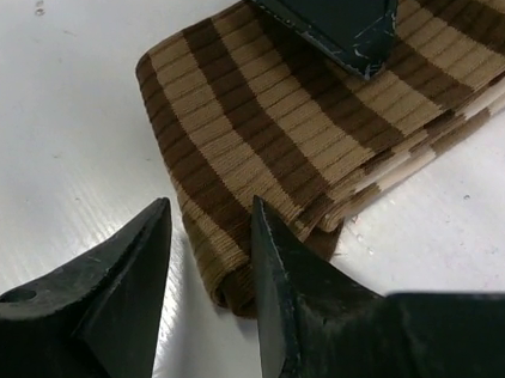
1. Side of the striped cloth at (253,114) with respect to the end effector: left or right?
right
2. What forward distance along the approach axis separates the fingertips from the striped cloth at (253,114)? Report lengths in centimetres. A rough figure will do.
3
